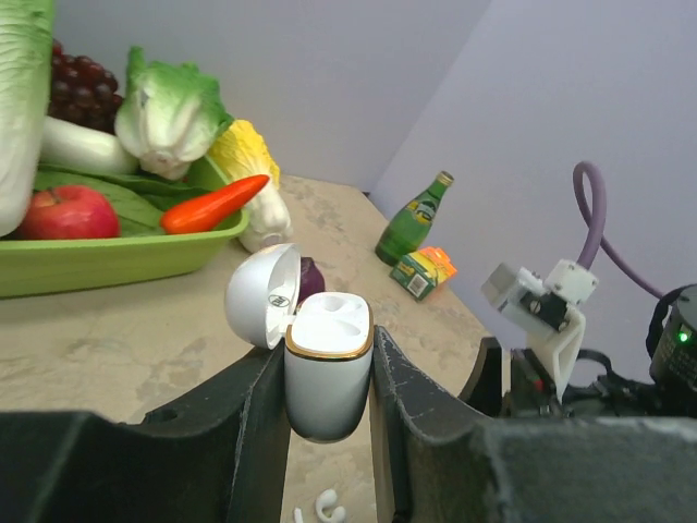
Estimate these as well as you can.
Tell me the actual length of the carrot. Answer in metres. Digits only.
0.119
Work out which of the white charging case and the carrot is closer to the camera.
white charging case
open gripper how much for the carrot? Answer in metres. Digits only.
0.032
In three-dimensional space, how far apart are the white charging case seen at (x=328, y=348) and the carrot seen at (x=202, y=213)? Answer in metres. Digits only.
0.388
